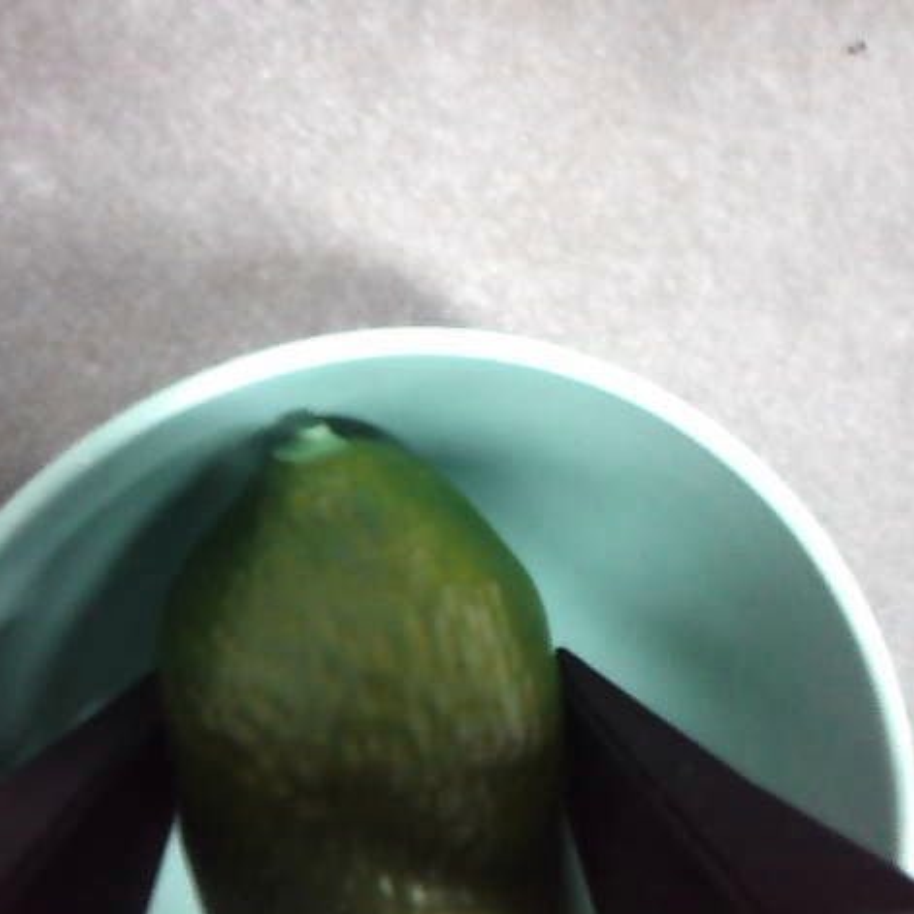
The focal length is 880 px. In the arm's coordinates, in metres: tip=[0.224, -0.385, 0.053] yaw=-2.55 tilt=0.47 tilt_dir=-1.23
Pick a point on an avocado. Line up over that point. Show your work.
Avocado: at (361, 670)
Spot straight below the gripper: (378, 678)
Offset right in the picture ≈ -0.007 m
Offset up in the picture ≈ 0.006 m
Picture right, in the arm's axes = (cos(yaw), sin(yaw)) = (cos(-2.55), sin(-2.55)) = (-0.830, -0.558)
Picture up, in the arm's axes = (-sin(yaw), cos(yaw)) = (0.558, -0.830)
Move = offset right × picture right + offset up × picture up = -0.007 × (-0.830, -0.558) + 0.006 × (0.558, -0.830) = (0.009, -0.001) m
Goal = tip + move = (0.224, -0.385) + (0.009, -0.001) = (0.233, -0.386) m
Length of the move = √(0.009² + (-0.001)²) = 0.009 m
Already lined up (within 0.02 m)? 0.009 < 0.02, so yes
